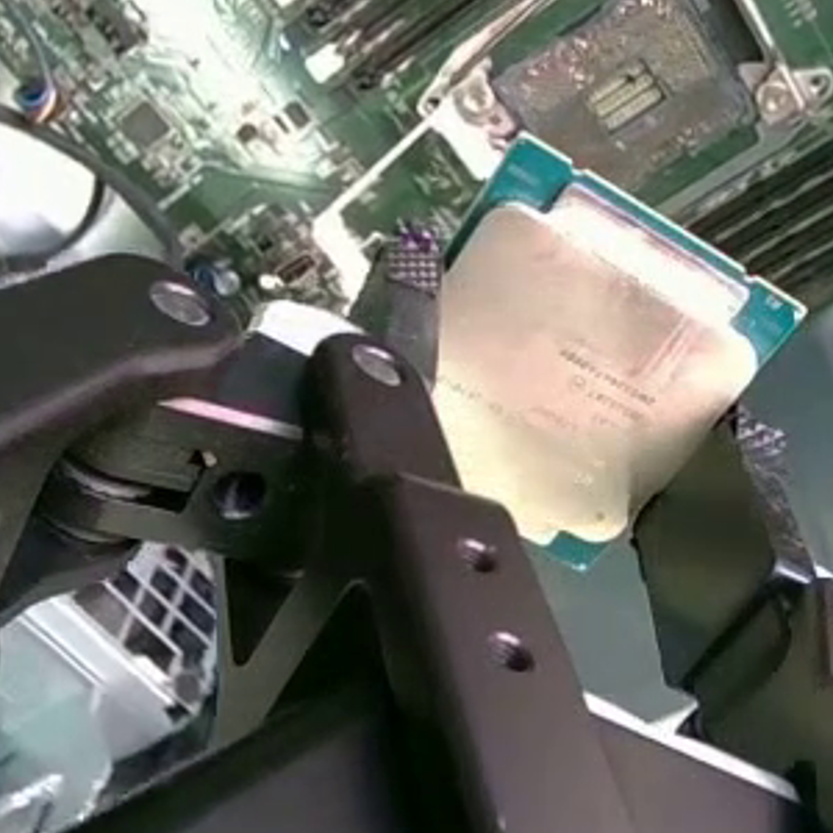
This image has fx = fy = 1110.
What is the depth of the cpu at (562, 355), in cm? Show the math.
Physical size: about 4.1 cm
Endpoints: (441, 278), (696, 440)
Size in the image = sqrt((696 - 441)^2 + (440 - 278)^2) = 302 px
Depth = focal length * physical size / size in the image = 1110 * 4.1 / 302 = 15.1 cm
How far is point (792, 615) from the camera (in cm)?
12.3
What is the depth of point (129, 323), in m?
0.099
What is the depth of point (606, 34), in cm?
30.3
